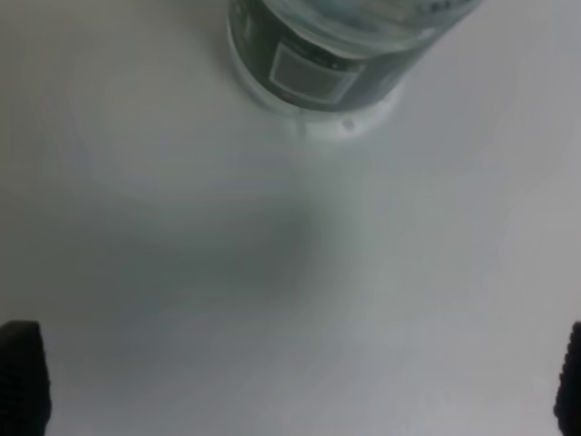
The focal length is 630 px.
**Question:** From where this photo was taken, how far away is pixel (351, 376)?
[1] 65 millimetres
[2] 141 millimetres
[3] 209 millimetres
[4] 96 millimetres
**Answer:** [3]

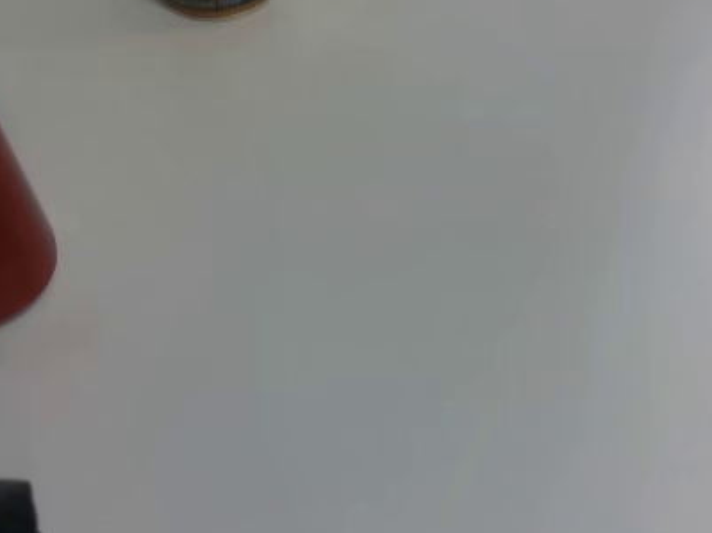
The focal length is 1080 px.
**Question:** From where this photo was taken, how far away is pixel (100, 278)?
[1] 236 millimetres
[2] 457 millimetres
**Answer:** [2]

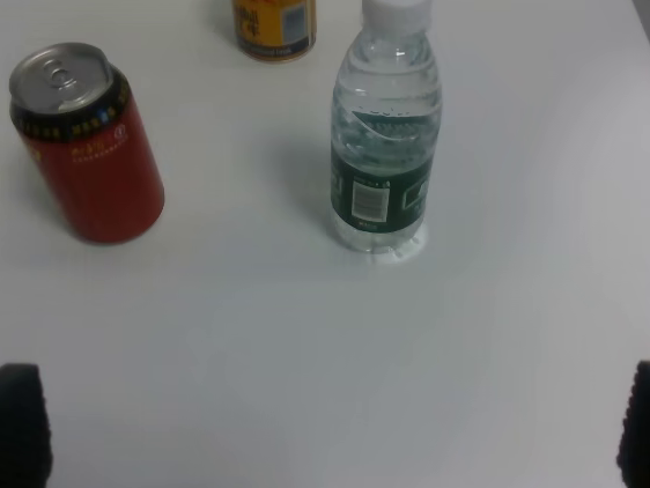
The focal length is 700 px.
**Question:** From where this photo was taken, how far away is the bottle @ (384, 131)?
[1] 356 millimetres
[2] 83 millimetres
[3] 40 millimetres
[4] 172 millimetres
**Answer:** [1]

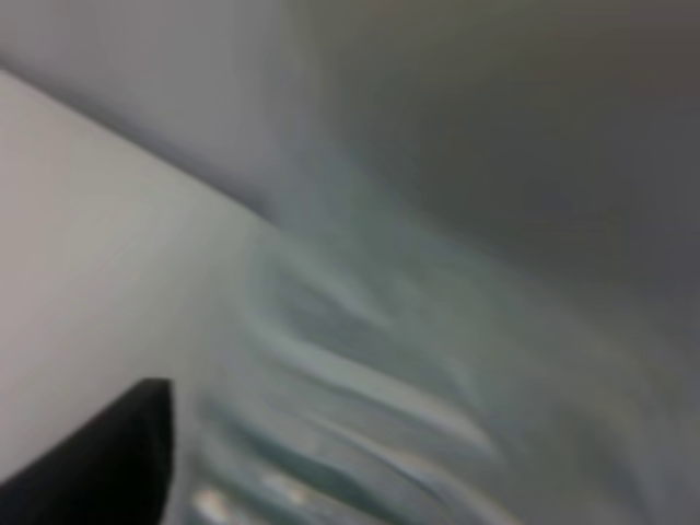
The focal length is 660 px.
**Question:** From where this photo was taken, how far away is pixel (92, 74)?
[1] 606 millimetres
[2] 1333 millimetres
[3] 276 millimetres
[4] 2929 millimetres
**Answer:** [3]

